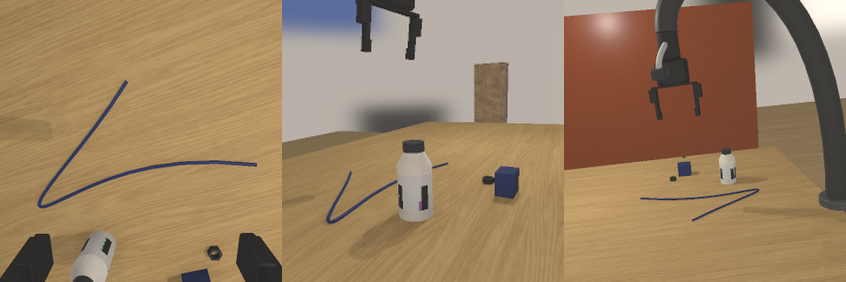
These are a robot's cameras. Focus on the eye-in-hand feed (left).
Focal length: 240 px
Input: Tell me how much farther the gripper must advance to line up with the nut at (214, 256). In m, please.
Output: about 0.210 m
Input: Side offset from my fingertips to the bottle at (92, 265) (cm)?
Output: left by 6.7 cm
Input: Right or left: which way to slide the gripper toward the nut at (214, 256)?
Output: right
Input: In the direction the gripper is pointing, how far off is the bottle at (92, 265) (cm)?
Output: about 15.2 cm
